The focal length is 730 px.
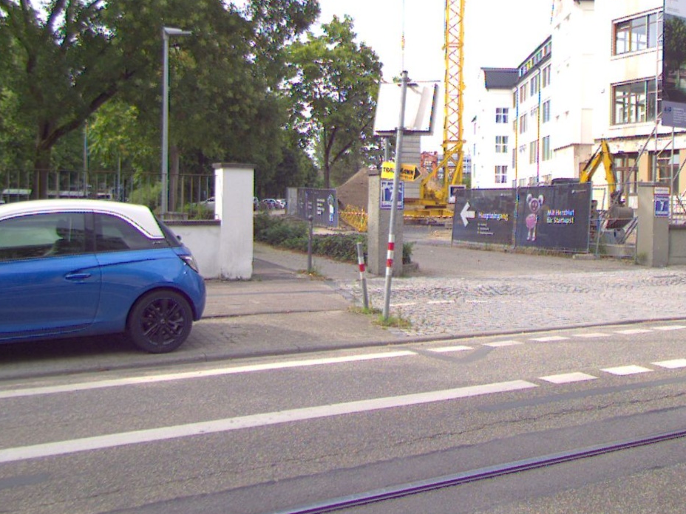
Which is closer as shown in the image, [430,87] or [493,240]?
[430,87]

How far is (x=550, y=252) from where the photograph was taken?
19191mm

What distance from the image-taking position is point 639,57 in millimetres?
41589

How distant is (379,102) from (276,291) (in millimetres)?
3261

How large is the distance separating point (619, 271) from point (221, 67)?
408 inches

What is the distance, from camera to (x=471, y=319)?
9454 millimetres

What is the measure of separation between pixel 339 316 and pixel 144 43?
1041 centimetres

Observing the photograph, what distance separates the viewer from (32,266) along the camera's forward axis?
274 inches

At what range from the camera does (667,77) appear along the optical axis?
1787 centimetres

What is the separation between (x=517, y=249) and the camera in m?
20.4

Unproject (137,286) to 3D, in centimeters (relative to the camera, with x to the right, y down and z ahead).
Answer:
(-202, 27, 742)

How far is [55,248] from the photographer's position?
7.11 meters

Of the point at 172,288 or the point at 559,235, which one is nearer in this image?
the point at 172,288

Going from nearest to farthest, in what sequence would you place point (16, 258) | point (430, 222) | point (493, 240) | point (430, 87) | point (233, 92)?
point (16, 258), point (430, 87), point (233, 92), point (493, 240), point (430, 222)

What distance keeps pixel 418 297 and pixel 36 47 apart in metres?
11.9

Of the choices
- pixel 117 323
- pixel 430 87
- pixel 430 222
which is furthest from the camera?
pixel 430 222

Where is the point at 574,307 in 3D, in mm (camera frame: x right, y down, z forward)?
(3424, 718, 10661)

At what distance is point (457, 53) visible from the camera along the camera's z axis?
42.0 meters

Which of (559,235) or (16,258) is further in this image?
(559,235)

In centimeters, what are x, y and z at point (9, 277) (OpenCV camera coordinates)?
(-299, 16, 681)

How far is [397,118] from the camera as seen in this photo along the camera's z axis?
366 inches

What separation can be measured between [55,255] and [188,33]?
1091 centimetres

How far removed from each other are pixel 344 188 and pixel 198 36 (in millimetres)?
38210
